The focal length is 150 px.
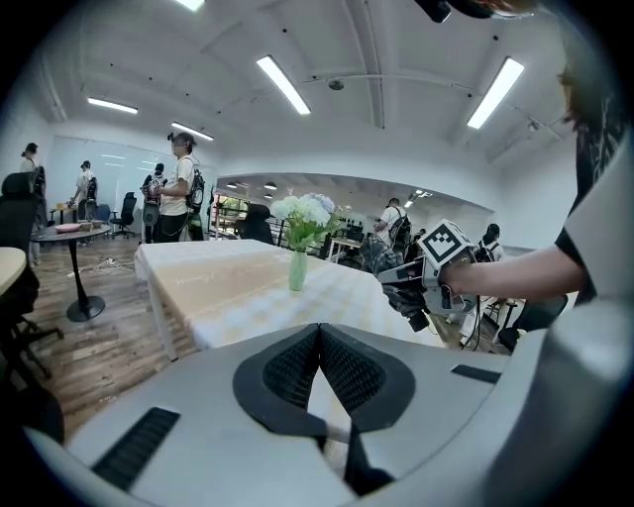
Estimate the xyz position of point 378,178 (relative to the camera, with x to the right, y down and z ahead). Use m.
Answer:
(1.424, -1.753, 3.176)

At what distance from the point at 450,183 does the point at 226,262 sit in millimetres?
4298

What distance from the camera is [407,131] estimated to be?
2.705 metres

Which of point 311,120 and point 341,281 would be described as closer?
point 341,281

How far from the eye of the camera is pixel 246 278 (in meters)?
0.518

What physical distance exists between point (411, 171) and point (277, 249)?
11.646ft

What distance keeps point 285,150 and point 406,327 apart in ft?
16.178

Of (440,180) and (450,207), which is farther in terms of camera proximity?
(450,207)

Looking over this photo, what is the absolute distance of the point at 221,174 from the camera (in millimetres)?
4973

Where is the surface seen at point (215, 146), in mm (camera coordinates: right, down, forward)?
(-3802, -3969, 4194)

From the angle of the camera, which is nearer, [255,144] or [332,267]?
[332,267]

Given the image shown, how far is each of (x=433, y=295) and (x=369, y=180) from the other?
3.784 m

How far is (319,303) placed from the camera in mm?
465

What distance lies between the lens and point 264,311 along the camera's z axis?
1.193 feet

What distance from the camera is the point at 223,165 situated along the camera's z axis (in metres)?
4.889

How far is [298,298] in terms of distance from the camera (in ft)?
1.542

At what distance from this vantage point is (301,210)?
1.173 ft
